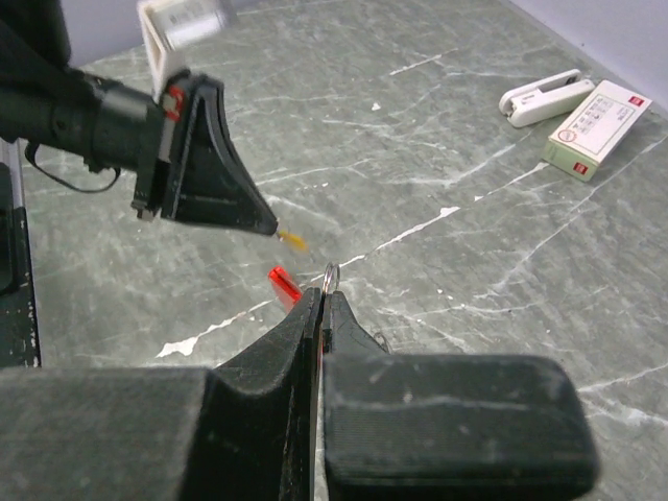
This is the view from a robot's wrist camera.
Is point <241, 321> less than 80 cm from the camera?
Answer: Yes.
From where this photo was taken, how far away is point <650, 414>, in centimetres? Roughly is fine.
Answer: 31 cm.
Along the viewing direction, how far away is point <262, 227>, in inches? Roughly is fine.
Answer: 13 in.
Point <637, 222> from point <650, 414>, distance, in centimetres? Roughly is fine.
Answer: 18 cm.
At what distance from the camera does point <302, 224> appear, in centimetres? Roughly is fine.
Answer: 43 cm.
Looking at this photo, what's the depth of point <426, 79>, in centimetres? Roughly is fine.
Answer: 53 cm.
